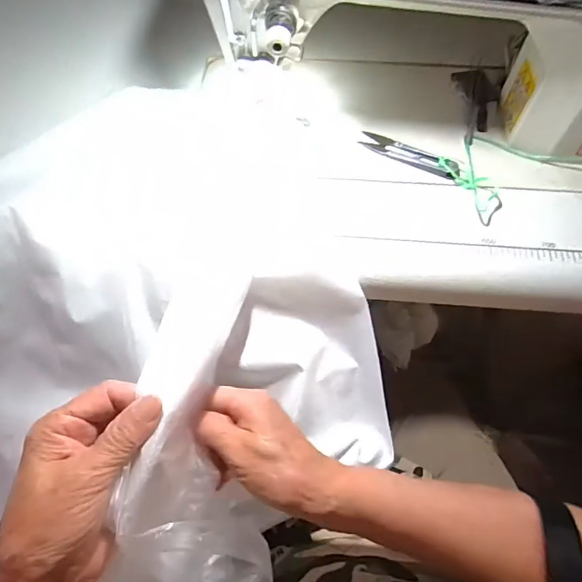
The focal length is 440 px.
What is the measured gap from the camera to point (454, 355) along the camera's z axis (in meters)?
0.975

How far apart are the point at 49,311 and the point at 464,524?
0.359 m

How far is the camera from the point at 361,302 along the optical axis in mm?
376

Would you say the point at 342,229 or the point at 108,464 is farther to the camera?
the point at 342,229

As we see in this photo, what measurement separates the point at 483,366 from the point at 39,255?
858 millimetres

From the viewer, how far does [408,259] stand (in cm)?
37.7

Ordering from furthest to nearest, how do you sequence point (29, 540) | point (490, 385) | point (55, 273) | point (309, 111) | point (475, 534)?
1. point (490, 385)
2. point (309, 111)
3. point (55, 273)
4. point (475, 534)
5. point (29, 540)

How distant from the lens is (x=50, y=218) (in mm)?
361

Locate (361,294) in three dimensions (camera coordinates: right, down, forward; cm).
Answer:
(6.1, 0.3, 37.4)

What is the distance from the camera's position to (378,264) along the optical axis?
0.377 metres

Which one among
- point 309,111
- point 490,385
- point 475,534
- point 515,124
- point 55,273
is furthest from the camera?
point 490,385

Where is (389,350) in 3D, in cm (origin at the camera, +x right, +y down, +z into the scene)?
(12.4, 7.5, 55.2)

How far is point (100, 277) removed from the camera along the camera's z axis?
0.360 meters

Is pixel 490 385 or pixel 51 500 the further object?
pixel 490 385

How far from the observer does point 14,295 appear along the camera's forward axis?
0.387 m

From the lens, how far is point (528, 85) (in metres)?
0.391

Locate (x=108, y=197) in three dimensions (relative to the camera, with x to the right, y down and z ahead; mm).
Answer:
(-151, -77, 361)

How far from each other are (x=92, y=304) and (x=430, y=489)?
0.963ft

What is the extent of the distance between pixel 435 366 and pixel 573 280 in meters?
0.667

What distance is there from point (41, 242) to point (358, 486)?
312mm

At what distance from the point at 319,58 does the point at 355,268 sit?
275mm

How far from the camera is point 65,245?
1.185 ft

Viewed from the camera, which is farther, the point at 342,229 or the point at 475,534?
the point at 342,229
